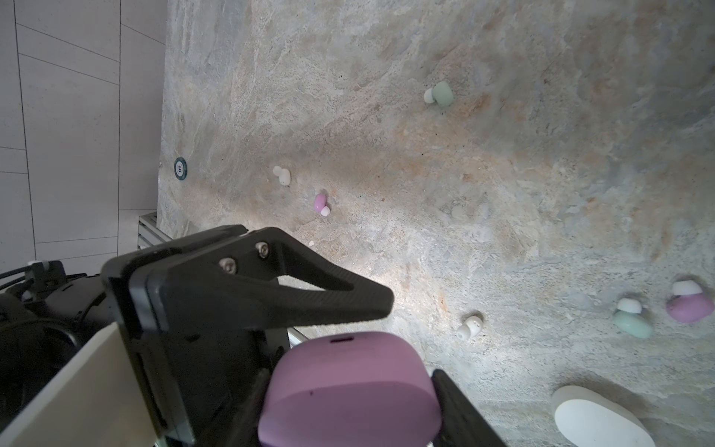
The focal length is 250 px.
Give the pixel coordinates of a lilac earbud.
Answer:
(691, 306)

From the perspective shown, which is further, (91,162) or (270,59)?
(91,162)

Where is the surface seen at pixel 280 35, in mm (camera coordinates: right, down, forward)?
(-85, -257, 333)

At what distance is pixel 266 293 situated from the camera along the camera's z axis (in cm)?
8.9

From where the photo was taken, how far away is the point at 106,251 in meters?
0.567

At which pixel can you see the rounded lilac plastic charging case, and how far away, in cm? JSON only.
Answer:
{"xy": [348, 386], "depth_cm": 7.5}

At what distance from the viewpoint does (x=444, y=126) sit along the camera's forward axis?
0.246 m

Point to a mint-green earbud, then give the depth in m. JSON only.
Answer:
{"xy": [632, 321], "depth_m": 0.186}

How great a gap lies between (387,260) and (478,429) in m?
0.232

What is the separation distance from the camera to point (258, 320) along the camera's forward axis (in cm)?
8.8

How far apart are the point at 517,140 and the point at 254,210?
1.138ft

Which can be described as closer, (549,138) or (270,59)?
(549,138)

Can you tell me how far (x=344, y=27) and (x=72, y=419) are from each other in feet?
1.185

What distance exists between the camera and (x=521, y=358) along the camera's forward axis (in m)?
0.237

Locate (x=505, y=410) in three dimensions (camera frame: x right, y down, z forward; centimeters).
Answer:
(16.2, 15.7, 24.9)

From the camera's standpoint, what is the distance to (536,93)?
20.9cm

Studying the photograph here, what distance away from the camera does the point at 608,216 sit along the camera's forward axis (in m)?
0.196

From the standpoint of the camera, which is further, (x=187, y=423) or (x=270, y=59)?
(x=270, y=59)

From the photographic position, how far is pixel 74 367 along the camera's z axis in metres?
0.081

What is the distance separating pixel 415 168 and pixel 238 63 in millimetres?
317
